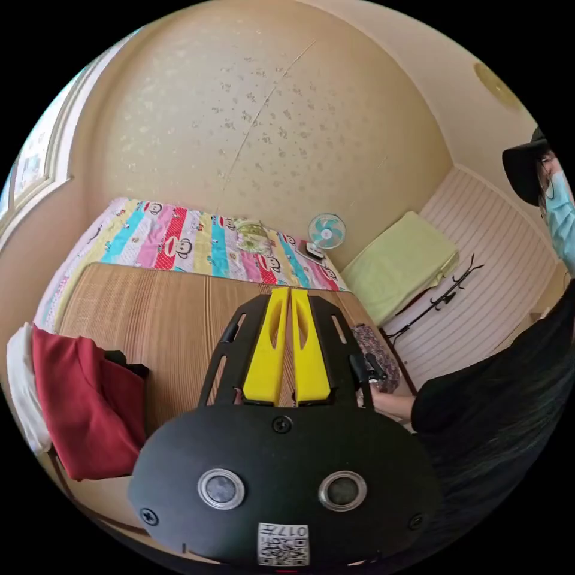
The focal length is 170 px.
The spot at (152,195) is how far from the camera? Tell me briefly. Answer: The spot at (152,195) is at a depth of 39.5 inches.
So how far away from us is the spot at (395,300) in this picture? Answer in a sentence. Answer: Relative to the camera, the spot at (395,300) sits at a depth of 78.2 inches.
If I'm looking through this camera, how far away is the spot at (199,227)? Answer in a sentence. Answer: The spot at (199,227) has a depth from the camera of 45.0 inches.
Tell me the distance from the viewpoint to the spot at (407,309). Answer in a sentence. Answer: The range from the camera to the spot at (407,309) is 81.4 inches.
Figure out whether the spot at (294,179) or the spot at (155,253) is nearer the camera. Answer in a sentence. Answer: Comparing how far the spot at (155,253) and the spot at (294,179) are from the camera, the nearer is the spot at (155,253).
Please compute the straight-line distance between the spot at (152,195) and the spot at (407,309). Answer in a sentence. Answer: distance from the spot at (152,195) to the spot at (407,309) is roughly 127.1 inches
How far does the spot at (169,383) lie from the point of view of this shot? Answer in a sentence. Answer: In this image, the depth of the spot at (169,383) is roughly 17.9 inches.
